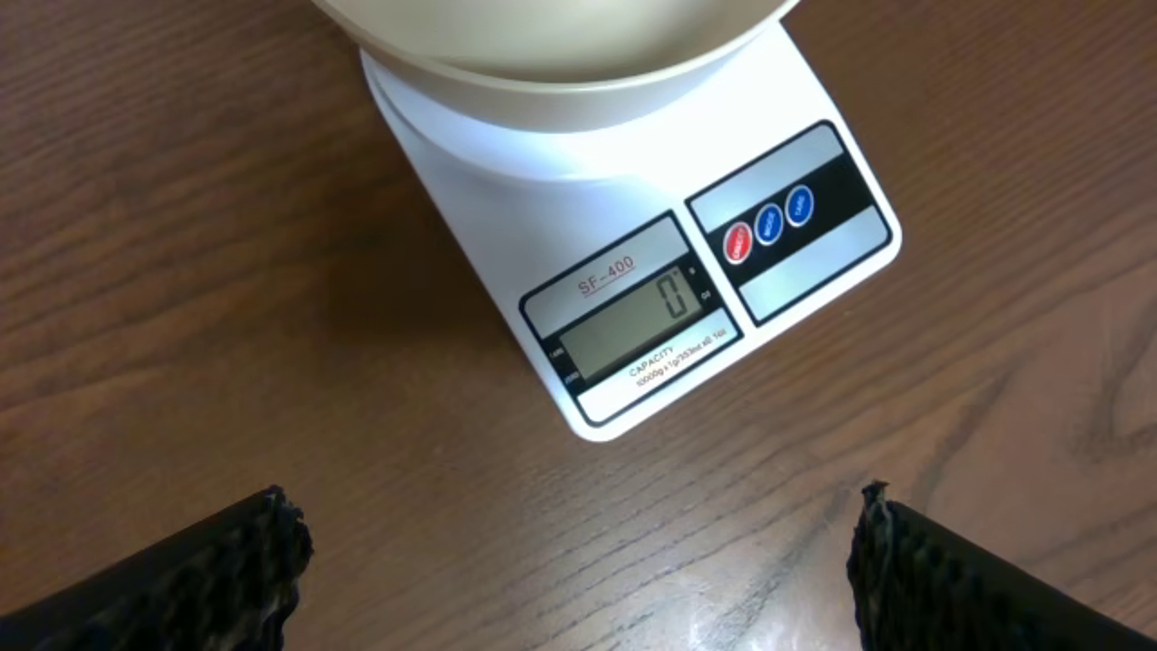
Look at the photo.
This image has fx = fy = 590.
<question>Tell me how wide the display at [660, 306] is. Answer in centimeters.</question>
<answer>approximately 1.9 centimeters</answer>
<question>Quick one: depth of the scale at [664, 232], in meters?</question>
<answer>approximately 0.217 meters</answer>
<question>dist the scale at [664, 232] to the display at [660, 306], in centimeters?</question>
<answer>approximately 2.7 centimeters</answer>
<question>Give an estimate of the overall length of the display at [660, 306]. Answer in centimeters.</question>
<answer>approximately 5.1 centimeters</answer>
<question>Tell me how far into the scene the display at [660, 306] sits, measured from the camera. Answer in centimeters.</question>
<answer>approximately 21.7 centimeters</answer>
